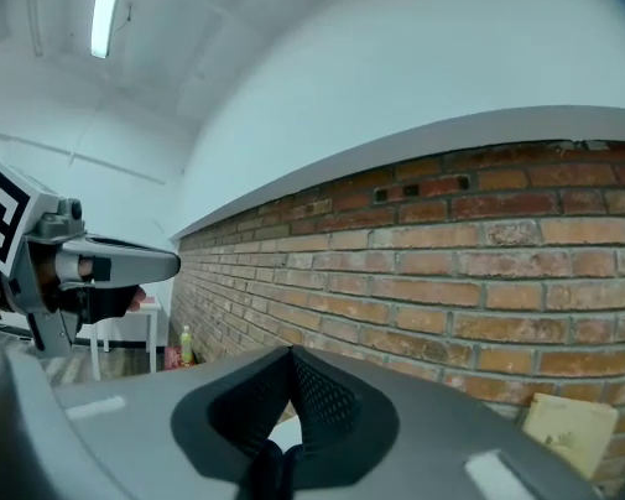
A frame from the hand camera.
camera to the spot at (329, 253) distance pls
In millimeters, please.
532
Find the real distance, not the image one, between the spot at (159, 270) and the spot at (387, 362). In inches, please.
17.5
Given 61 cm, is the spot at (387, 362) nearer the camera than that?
Yes.
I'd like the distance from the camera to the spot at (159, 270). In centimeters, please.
11.9
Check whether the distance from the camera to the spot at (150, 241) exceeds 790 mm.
Yes.
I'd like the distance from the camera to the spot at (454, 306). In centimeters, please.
31.4
